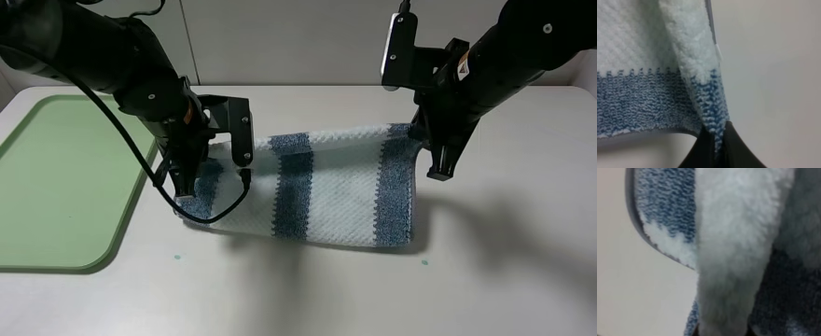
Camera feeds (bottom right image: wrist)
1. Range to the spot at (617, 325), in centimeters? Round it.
25 cm
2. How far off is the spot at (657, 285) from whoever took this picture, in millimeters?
213 mm
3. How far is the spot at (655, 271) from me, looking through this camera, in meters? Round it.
0.21 m
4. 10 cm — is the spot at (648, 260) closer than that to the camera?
No
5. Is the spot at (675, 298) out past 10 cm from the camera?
Yes
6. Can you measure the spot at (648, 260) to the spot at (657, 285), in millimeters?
21 mm
